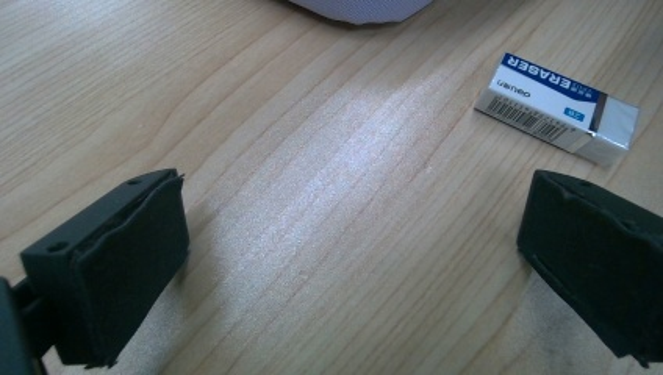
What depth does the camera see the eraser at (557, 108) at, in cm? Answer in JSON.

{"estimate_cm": 10}

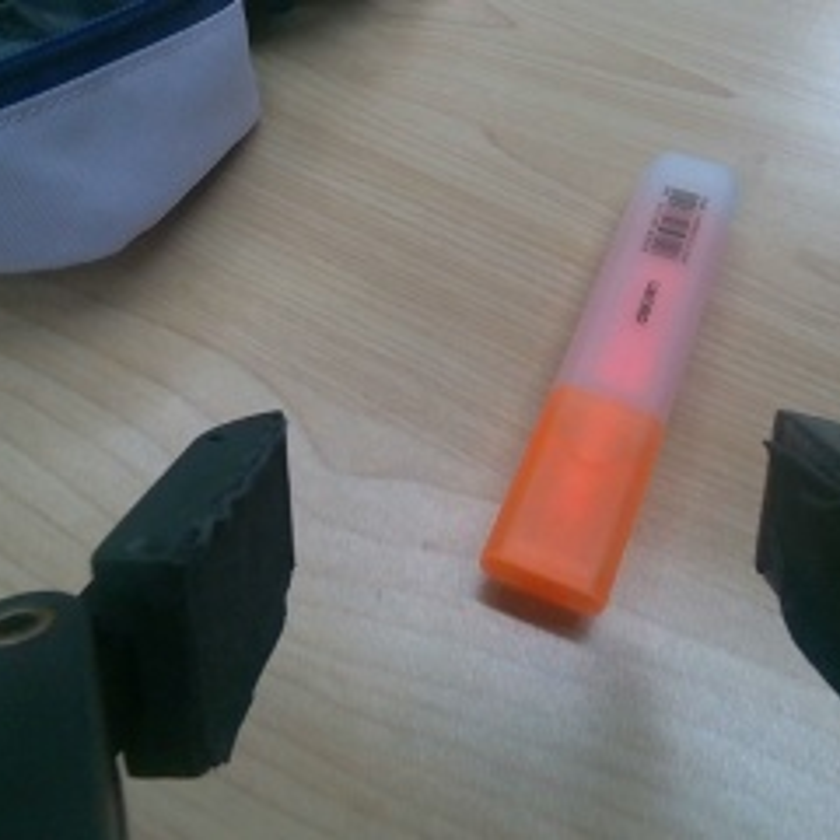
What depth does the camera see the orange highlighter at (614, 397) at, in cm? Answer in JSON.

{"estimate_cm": 15}

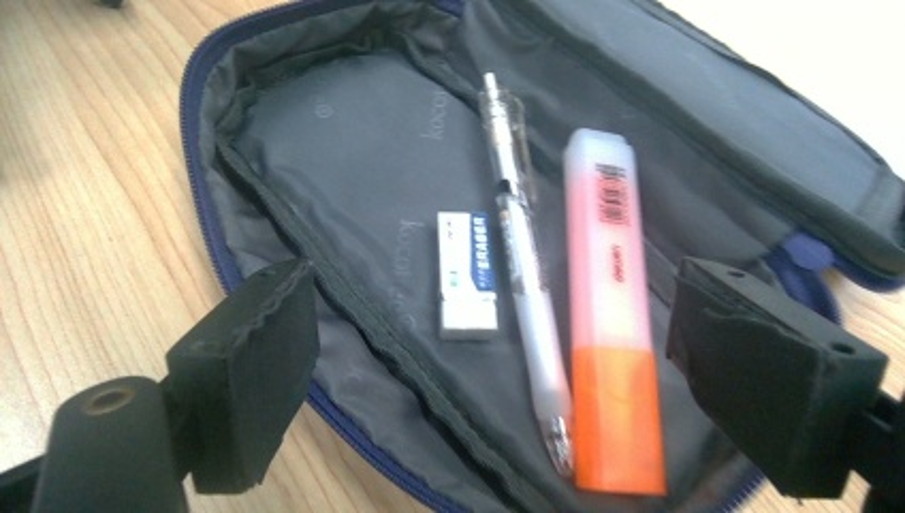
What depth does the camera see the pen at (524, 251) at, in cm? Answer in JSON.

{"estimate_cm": 16}

